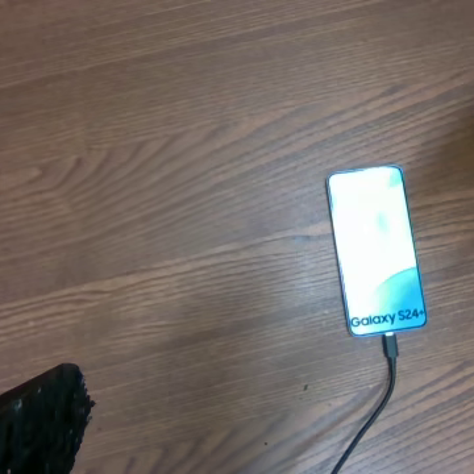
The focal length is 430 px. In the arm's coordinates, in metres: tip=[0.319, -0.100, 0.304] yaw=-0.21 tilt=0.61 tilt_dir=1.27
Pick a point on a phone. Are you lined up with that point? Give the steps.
Phone: at (366, 191)
Where the gripper would land if lowered straight down: (273, 324)
Error right in the image ≈ 0.087 m
Error up in the image ≈ 0.127 m
Image right, in the arm's axes = (cos(yaw), sin(yaw)) = (cos(-0.21), sin(-0.21)) = (0.978, -0.208)
Image up, in the arm's axes = (-sin(yaw), cos(yaw)) = (0.208, 0.978)
Move = error right × image right + error up × image up = 0.087 × (0.978, -0.208) + 0.127 × (0.208, 0.978) = (0.112, 0.106) m
Target = tip + move = (0.319, -0.100) + (0.112, 0.106) = (0.431, 0.006) m
Distance to move = √(0.112² + 0.106²) = 0.154 m
Lined up (within 0.02 m)? 0.154 ≥ 0.02, so no
